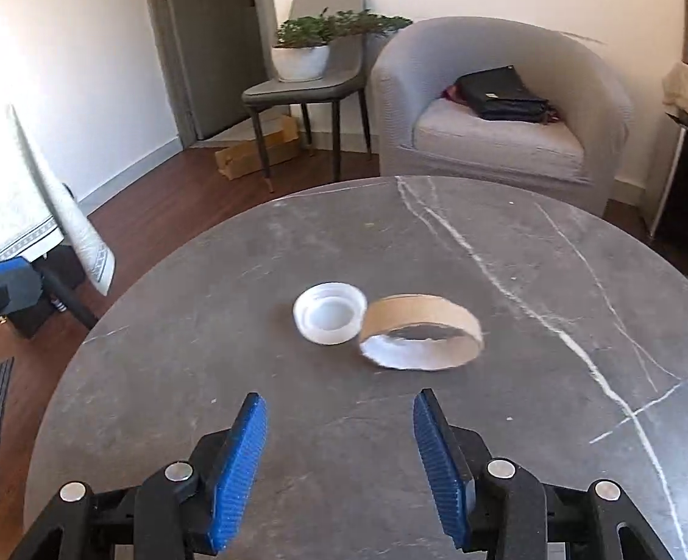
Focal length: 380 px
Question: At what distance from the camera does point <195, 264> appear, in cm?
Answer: Roughly 27.2 centimetres.

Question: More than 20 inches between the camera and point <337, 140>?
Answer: Yes.

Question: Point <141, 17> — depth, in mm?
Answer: Roughly 1535 millimetres.

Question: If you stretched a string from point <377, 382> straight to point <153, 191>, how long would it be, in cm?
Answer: Roughly 190.5 centimetres.

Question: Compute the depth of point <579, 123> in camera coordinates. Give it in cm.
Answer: Roughly 84.0 centimetres.

